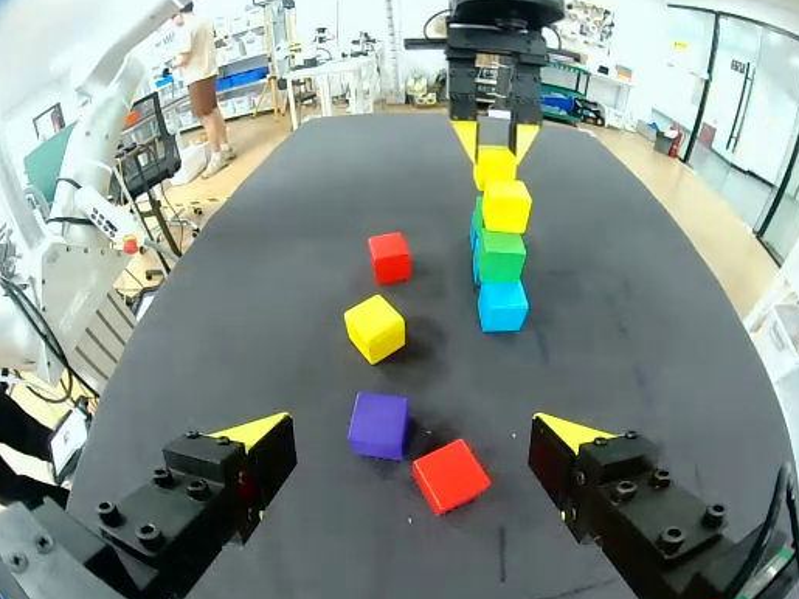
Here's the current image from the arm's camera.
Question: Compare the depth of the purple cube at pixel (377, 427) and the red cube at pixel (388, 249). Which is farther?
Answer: red cube

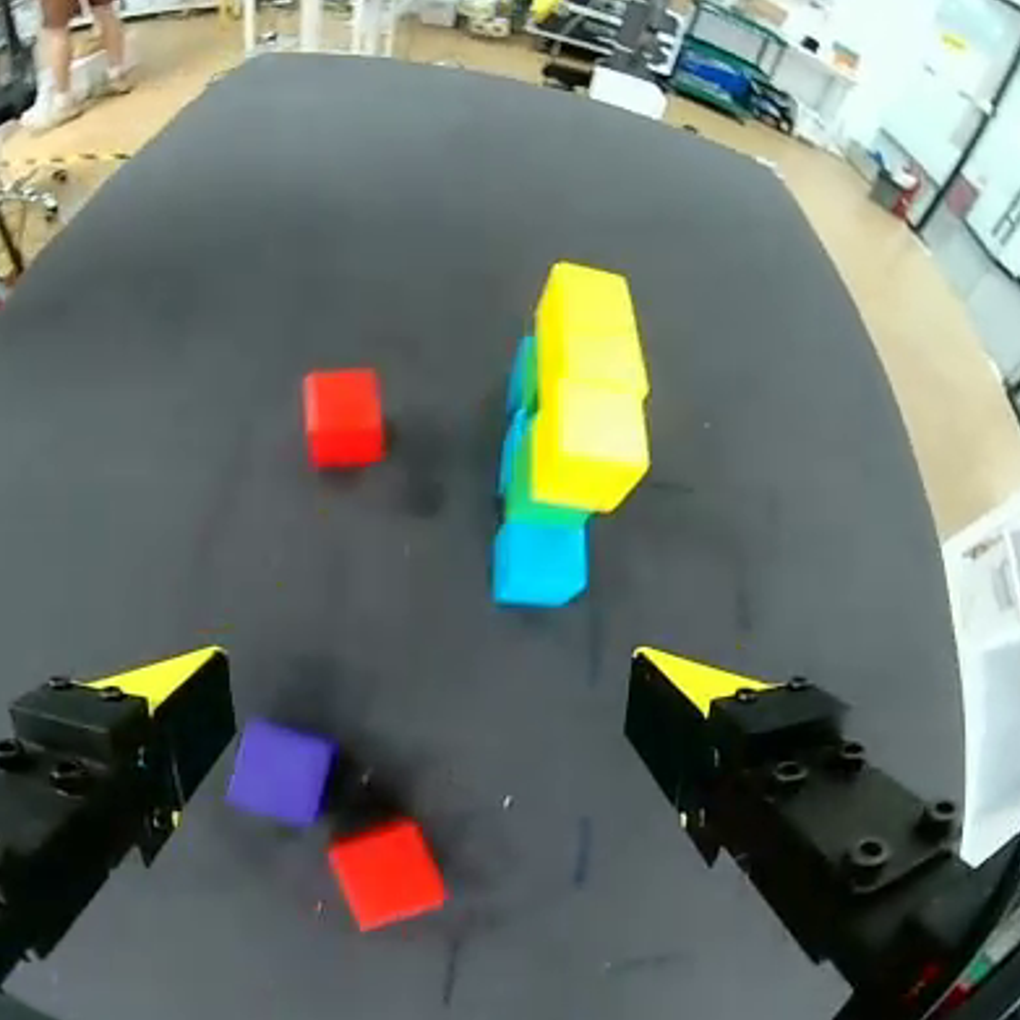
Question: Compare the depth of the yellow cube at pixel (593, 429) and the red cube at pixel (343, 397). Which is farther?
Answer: red cube

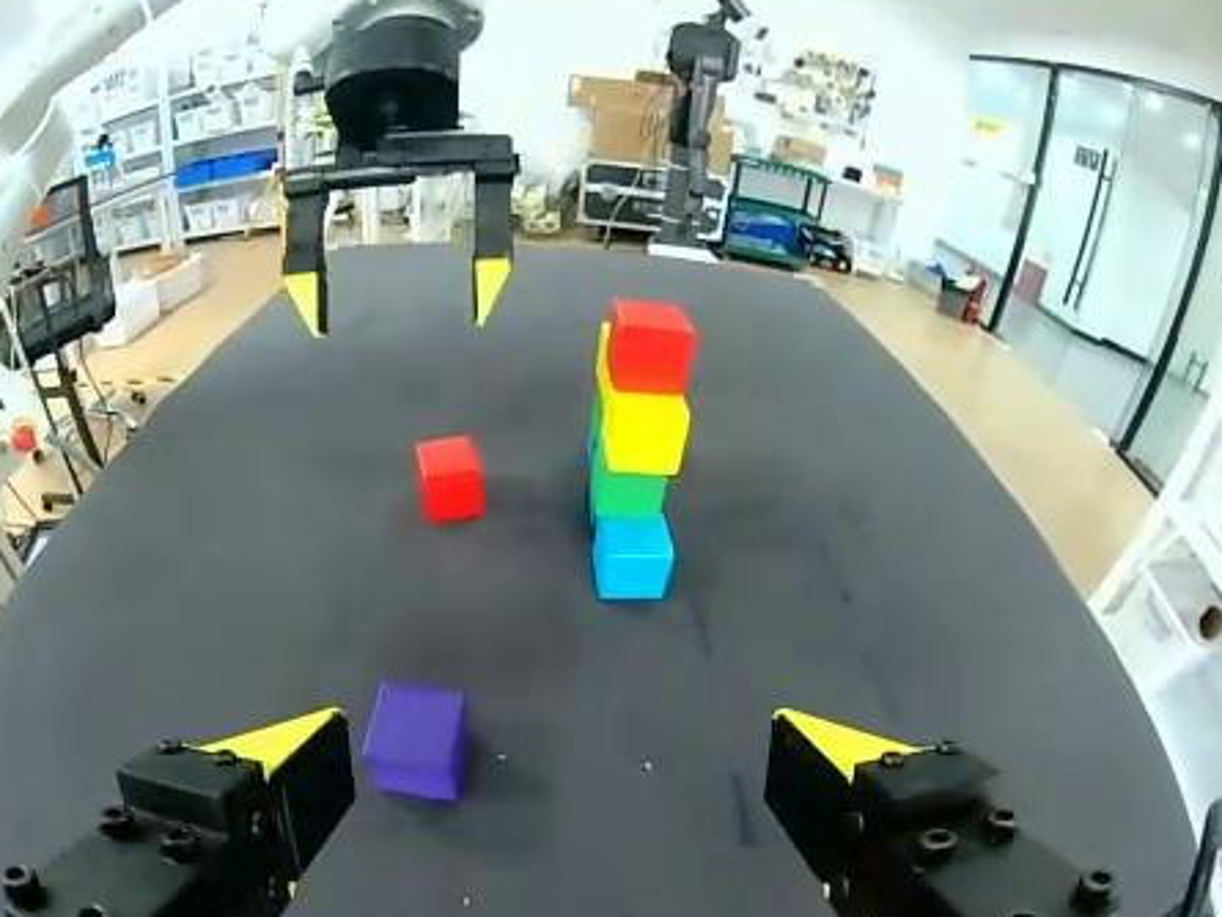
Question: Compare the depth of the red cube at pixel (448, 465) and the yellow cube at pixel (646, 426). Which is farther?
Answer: red cube

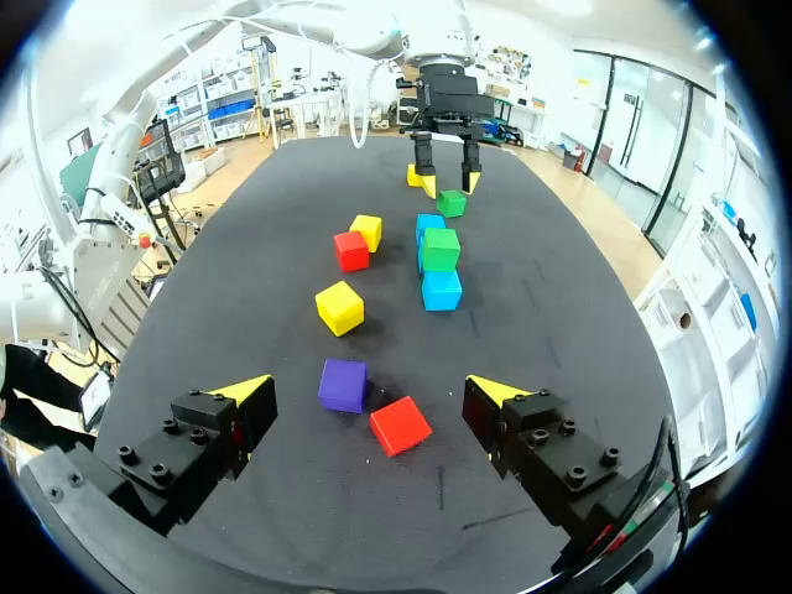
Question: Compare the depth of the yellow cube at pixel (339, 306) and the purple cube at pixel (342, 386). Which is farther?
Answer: yellow cube

